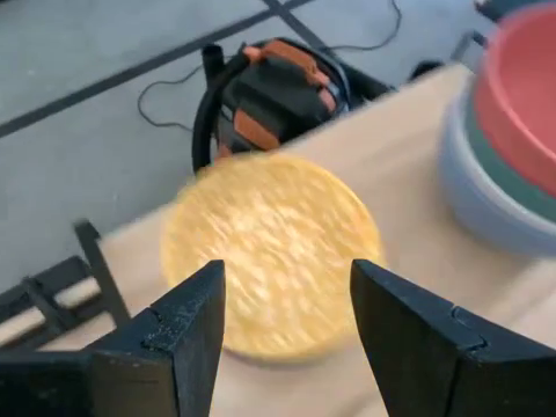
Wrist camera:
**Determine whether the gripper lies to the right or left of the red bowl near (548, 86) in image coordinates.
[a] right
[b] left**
b

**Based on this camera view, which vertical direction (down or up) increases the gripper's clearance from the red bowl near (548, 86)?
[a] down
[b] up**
a

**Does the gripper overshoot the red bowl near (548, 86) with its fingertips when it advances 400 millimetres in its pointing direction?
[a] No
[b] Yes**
b

